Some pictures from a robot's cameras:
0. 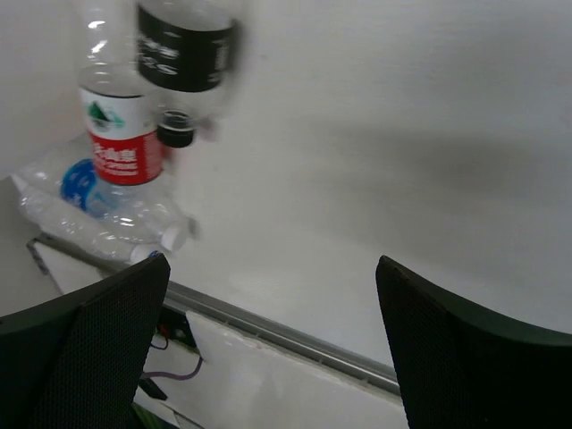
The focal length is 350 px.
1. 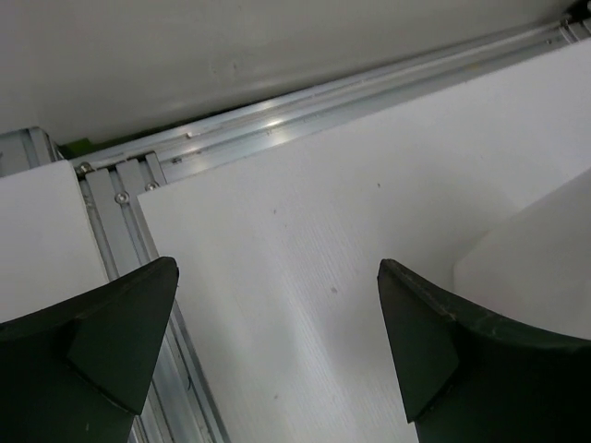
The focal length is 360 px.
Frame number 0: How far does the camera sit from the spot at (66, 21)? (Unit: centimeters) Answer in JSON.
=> {"estimate_cm": 32}
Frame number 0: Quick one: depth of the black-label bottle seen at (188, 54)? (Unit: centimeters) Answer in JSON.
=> {"estimate_cm": 22}
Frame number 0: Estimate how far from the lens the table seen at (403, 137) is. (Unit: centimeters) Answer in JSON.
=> {"estimate_cm": 24}
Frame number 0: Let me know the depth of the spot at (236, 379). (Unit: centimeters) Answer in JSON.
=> {"estimate_cm": 58}
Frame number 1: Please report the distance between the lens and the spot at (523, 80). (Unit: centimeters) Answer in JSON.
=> {"estimate_cm": 45}
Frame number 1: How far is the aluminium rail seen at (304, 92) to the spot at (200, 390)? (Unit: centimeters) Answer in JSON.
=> {"estimate_cm": 33}
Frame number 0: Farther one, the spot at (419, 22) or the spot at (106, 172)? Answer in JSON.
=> {"estimate": "spot at (106, 172)"}
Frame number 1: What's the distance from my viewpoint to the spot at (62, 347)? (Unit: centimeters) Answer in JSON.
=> {"estimate_cm": 8}
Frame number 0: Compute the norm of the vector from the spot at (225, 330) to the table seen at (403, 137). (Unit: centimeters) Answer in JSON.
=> {"estimate_cm": 38}
